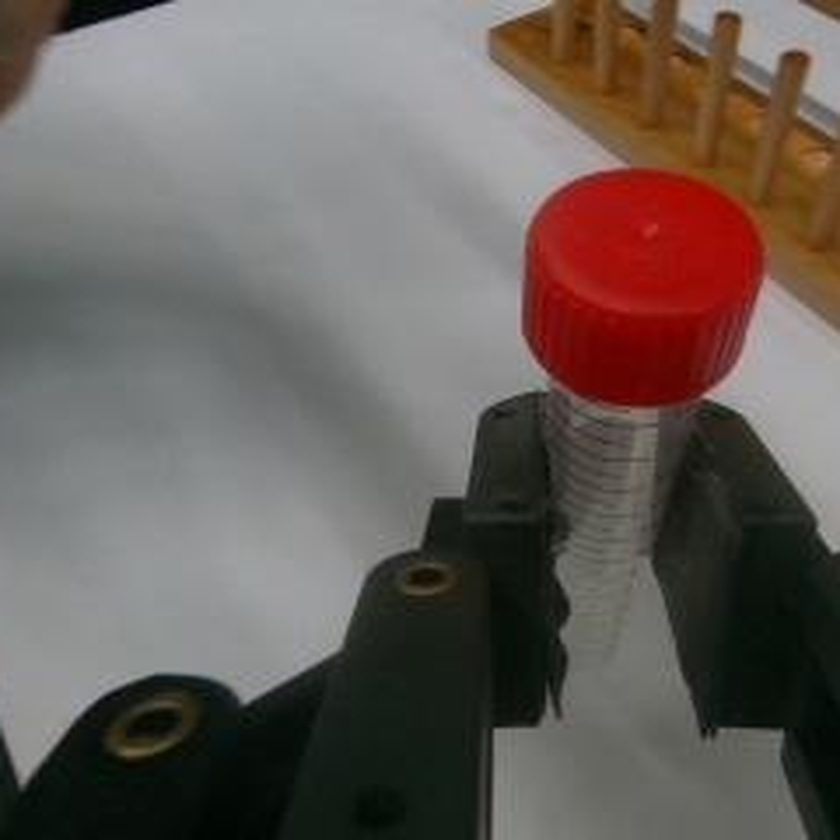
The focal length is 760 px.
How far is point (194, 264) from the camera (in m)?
0.292
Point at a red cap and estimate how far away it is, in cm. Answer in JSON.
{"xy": [642, 243], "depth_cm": 5.4}
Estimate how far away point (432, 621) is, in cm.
6.5
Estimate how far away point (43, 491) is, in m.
0.233
